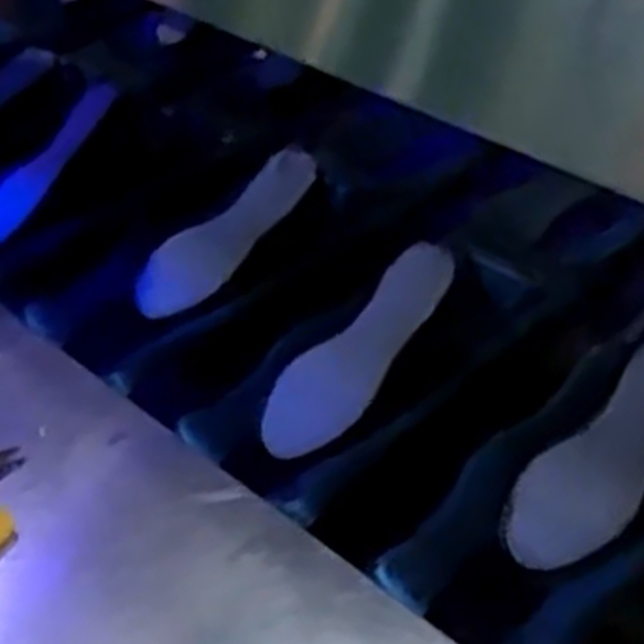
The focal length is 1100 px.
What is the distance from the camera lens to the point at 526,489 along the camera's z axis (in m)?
0.805

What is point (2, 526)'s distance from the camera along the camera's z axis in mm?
712

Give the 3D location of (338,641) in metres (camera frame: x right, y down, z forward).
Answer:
(0.009, 0.188, 0.672)

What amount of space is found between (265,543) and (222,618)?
5.7 cm

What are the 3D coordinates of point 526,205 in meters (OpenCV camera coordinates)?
(0.207, -0.119, 1.132)

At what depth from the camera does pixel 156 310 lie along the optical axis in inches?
38.85

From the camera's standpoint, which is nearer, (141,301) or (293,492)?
(293,492)

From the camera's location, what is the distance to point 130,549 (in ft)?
2.370

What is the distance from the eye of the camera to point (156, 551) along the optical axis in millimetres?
721

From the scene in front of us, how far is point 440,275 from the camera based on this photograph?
91.4cm

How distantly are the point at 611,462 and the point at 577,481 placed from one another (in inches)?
1.15

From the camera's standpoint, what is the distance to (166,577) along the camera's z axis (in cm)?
70.9

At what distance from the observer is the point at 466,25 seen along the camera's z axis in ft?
1.557

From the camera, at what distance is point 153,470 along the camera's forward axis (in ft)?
2.505

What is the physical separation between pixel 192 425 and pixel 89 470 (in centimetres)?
13.3

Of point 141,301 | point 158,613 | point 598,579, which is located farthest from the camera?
point 141,301

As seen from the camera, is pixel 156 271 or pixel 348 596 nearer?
pixel 348 596

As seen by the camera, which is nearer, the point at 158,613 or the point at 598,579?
the point at 158,613

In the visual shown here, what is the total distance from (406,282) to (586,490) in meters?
0.221

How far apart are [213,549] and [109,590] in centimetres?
7.1

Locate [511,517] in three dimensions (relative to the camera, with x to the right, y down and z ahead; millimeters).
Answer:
(132, 136, 800)

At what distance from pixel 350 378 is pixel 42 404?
0.242 metres

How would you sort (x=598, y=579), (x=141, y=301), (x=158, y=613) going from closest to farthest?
(x=158, y=613) → (x=598, y=579) → (x=141, y=301)
